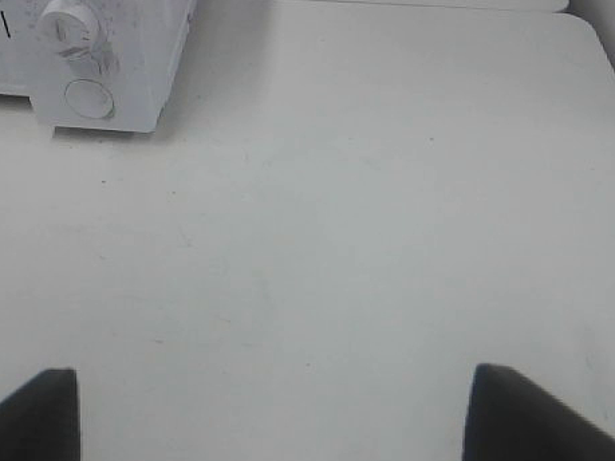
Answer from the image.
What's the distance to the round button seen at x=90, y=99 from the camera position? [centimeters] 50.7 cm, roughly.
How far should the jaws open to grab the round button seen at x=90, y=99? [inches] I'd say 1.4 in.
